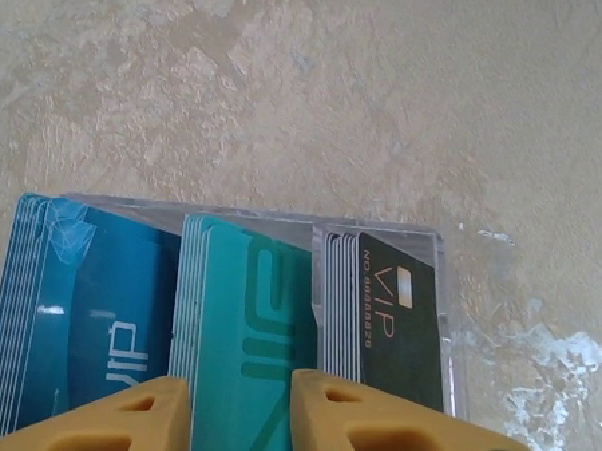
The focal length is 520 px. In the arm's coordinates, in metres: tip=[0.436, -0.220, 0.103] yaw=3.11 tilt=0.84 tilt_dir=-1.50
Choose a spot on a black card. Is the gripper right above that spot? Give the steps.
Black card: pixel (399, 327)
Where the gripper would land: (249, 398)
Error right in the picture ≈ 0.038 m
Error up in the picture ≈ 0.018 m
Picture right, in the arm's axes = (cos(yaw), sin(yaw)) = (cos(3.11), sin(3.11)) = (-1.000, 0.032)
Picture up, in the arm's axes = (-sin(yaw), cos(yaw)) = (-0.032, -1.000)
Move = error right · picture right + error up · picture up = 0.038 · (-1.000, 0.032) + 0.018 · (-0.032, -1.000) = (-0.039, -0.017) m
Target = tip + move = (0.436, -0.220) + (-0.039, -0.017) = (0.397, -0.237) m
Length of the move = √((-0.039)² + (-0.017)²) = 0.043 m
Lined up (within 0.02 m)? 0.043 ≥ 0.02, so no
